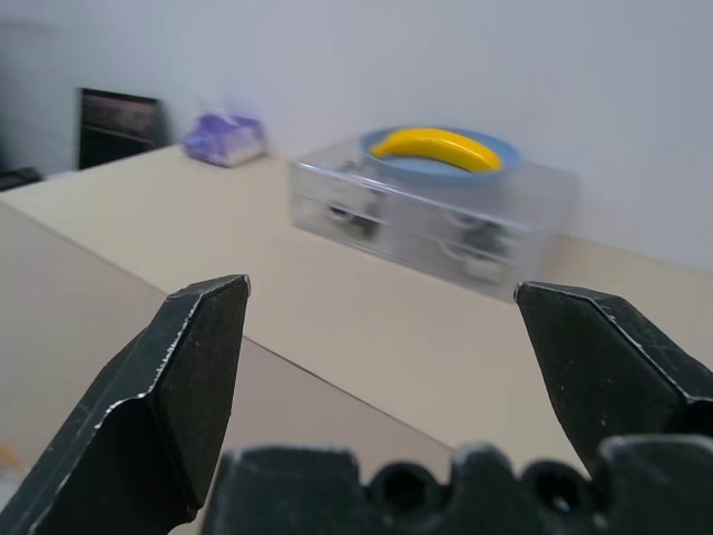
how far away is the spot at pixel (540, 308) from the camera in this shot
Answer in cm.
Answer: 9.3 centimeters or so.
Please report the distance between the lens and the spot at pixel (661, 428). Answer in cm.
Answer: Its depth is about 6.1 centimeters.
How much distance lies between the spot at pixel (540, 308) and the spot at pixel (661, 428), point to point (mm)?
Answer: My estimate is 35 millimeters.
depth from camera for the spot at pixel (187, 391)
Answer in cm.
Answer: The camera is 6.6 centimeters from the spot at pixel (187, 391).
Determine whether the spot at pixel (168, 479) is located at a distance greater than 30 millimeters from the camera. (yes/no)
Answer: Yes
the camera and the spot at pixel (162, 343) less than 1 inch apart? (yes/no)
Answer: No
